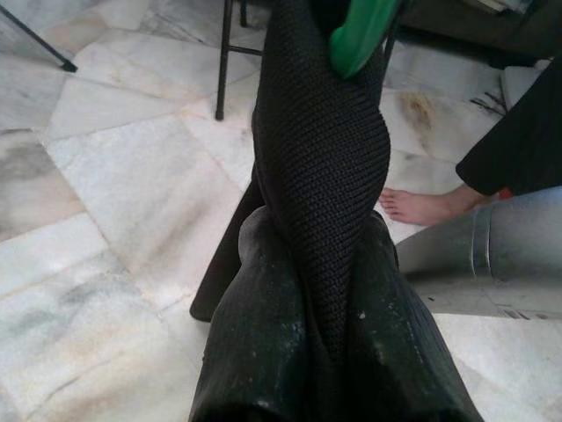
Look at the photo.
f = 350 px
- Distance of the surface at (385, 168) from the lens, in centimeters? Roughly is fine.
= 7
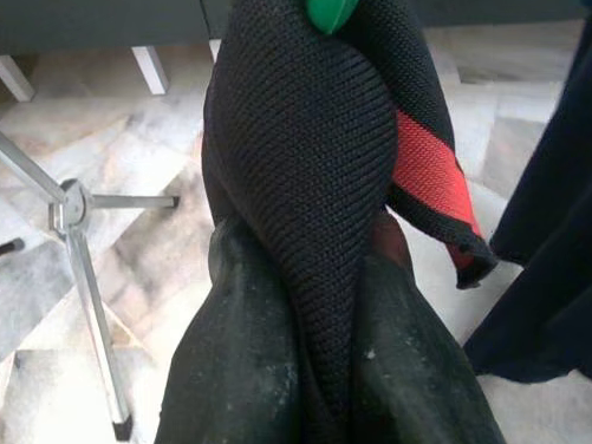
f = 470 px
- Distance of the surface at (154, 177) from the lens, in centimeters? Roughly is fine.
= 101
